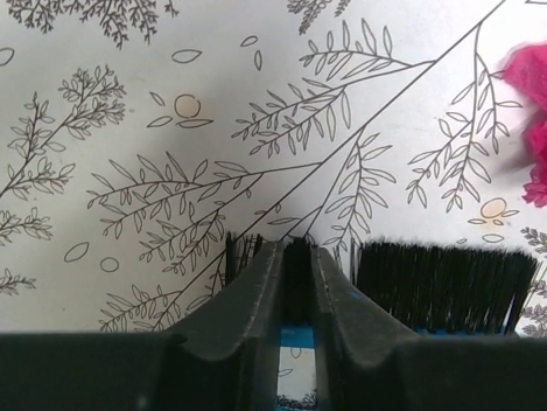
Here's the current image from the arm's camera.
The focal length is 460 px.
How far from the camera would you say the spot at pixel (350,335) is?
7.6 cm
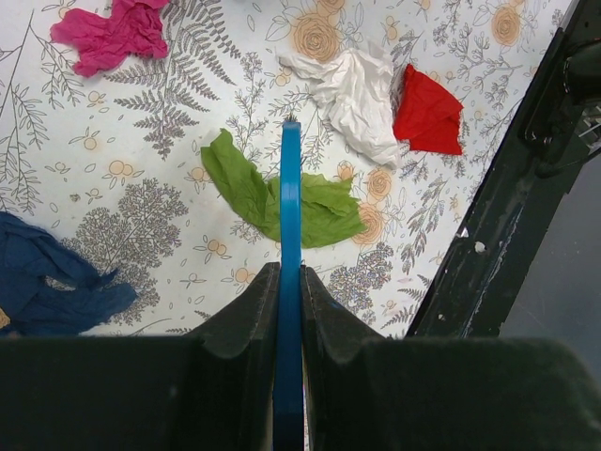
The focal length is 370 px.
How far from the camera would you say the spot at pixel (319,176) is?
32.2 cm
